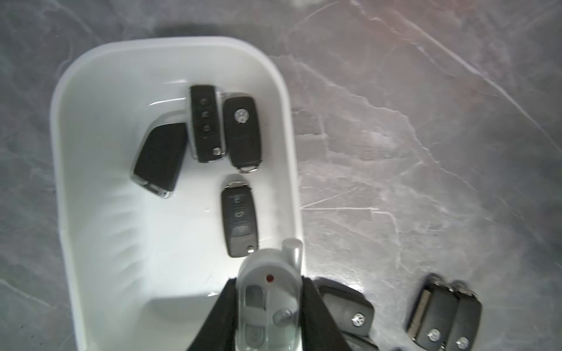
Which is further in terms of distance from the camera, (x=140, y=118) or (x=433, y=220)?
(x=433, y=220)

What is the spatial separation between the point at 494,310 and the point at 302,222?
0.261 meters

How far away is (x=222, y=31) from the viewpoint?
21.0 centimetres

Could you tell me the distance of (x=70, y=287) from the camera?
0.455 feet

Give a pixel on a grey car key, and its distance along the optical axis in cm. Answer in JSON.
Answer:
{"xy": [269, 307], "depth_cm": 7.4}

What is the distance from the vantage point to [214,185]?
205 mm

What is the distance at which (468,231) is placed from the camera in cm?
23.5

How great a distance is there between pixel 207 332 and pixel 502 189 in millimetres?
353

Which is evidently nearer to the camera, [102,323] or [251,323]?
[251,323]

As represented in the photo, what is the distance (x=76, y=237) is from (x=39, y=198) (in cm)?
9.8

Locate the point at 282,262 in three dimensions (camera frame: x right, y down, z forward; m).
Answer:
(0.004, 0.031, 0.075)

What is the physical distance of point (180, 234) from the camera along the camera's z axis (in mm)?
203

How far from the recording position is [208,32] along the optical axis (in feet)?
0.685

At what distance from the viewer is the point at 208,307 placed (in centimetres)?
20.5

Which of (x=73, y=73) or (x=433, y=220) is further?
(x=433, y=220)

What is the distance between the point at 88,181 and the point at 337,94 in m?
0.251

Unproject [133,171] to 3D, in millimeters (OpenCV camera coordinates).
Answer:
(-129, -5, 183)

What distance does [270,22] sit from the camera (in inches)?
8.47
